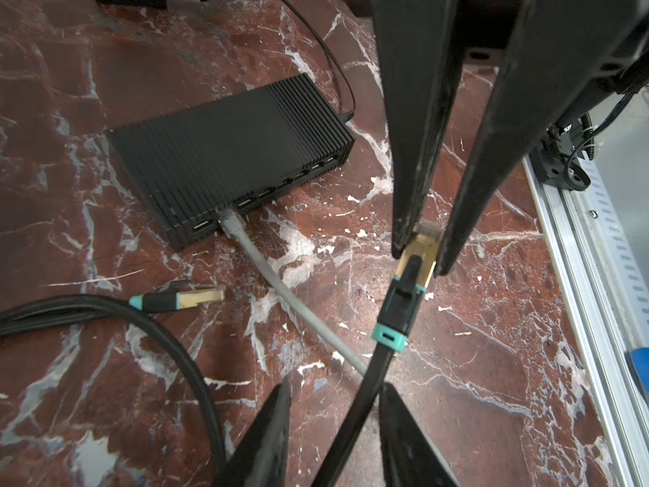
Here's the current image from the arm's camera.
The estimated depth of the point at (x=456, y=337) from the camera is 19.9 centimeters.
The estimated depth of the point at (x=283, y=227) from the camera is 19.2 centimeters.
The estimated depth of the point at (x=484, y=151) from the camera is 7.1 centimeters.
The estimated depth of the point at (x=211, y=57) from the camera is 22.7 centimeters.
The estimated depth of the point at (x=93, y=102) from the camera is 18.5 centimeters.
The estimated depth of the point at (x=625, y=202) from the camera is 33.4 centimeters.
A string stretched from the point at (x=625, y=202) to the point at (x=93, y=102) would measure 55.9 centimeters.
